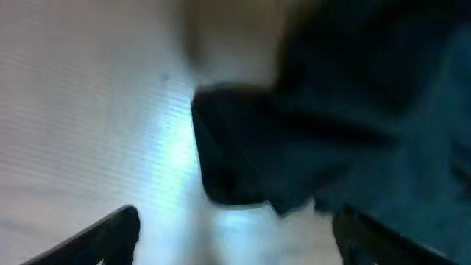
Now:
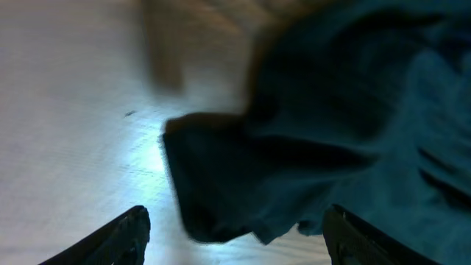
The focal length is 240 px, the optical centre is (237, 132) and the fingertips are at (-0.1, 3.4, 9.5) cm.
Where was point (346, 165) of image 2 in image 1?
[369, 143]
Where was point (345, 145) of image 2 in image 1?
[370, 123]
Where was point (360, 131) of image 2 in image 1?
[386, 109]
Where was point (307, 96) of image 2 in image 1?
[336, 72]
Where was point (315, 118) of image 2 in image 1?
[342, 93]
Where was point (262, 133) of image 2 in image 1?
[287, 105]
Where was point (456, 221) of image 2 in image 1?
out of view
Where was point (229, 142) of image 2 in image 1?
[256, 111]
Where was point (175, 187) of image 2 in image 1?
[198, 154]
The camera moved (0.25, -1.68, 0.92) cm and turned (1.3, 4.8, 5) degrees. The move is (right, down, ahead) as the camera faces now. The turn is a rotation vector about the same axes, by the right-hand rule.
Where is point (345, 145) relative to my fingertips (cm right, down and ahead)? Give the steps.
In image 1: (370, 123)
Lens distortion: small
Without the rotation = (370, 123) rotated by (-1.3, -4.8, -5) degrees = (344, 118)
Shift in y = 118 - 145 = -27 px
Pixels from centre = 118 - 132 = -14 px
Depth = (focal length * move down - pixels from centre * move ahead) / shift = (240 * (-1.68) - (-14) * 0.92) / (-27) = (-403.2 - (-12.88)) / (-27) = -390.32 / (-27) = 14.5 cm
Right of the camera = (x - centre x) * depth / focal length = (345 - 237) * 14.5 / 240 = 6.5 cm
Down from the camera = (y - centre y) * depth / focal length = (145 - 132) * 14.5 / 240 = 0.8 cm
Offset = (right, down, depth) - fingertips = (6.5, 0.8, 14.5) - (-0.1, 3.4, 9.5) = (6.6, -2.6, 5.0) cm
Between the fingers? no
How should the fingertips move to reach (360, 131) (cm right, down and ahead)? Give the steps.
In image 1: (386, 109)
Lens distortion: small
Without the rotation = (386, 109) rotated by (-1.3, -4.8, -5) degrees = (357, 104)
Shift in y = 104 - 131 = -27 px
Pixels from centre = 104 - 132 = -28 px
Depth = (focal length * move down - pixels from centre * move ahead) / shift = (240 * (-1.68) - (-28) * 0.92) / (-27) = (-403.2 - (-25.76)) / (-27) = -377.44 / (-27) = 14.0 cm
Right of the camera = (x - centre x) * depth / focal length = (360 - 237) * 14.0 / 240 = 7.2 cm
Down from the camera = (y - centre y) * depth / focal length = (131 - 132) * 14.0 / 240 = -0.1 cm
Offset = (right, down, depth) - fingertips = (7.2, -0.1, 14.0) - (-0.1, 3.4, 9.5) = (7.3, -3.5, 4.5) cm
Between the fingers? no
